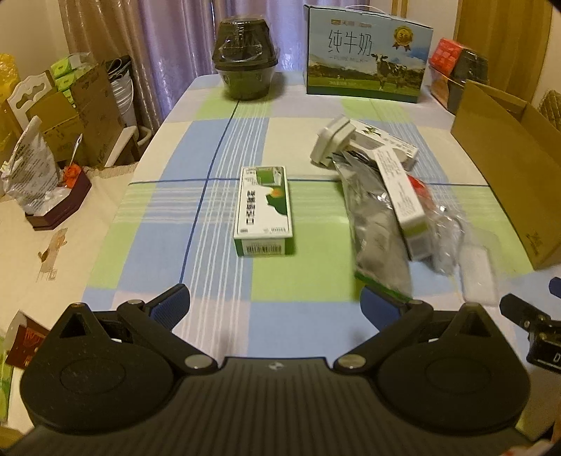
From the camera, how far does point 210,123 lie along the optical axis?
0.44 meters

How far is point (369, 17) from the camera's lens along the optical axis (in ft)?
1.21

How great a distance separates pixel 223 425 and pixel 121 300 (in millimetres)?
242

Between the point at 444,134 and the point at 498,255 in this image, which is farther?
the point at 444,134

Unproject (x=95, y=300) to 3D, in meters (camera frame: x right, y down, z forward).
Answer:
(-0.194, 0.084, 0.224)

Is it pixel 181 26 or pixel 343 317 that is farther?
pixel 181 26

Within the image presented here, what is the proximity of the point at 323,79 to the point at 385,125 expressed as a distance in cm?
16.9

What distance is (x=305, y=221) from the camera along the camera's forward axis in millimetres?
294

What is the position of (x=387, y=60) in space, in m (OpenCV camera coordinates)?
(0.237, -0.343, 0.439)

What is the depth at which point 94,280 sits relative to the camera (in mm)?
241

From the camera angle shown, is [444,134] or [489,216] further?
[444,134]

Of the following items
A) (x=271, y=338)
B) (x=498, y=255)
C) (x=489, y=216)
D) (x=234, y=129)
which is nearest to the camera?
(x=271, y=338)

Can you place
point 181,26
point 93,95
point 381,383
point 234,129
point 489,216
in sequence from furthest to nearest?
point 181,26
point 93,95
point 234,129
point 489,216
point 381,383

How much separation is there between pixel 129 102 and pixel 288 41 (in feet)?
3.07

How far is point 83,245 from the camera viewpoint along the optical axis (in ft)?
2.00

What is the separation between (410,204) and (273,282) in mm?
148

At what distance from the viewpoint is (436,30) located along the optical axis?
55.1 centimetres

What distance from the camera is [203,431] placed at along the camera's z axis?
0.122ft

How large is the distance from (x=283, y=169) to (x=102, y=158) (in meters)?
1.00

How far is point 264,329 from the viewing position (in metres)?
0.21

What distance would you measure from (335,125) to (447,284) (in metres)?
0.23

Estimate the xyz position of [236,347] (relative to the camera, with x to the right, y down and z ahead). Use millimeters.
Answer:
(-33, 106, 202)

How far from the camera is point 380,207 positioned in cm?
22.7
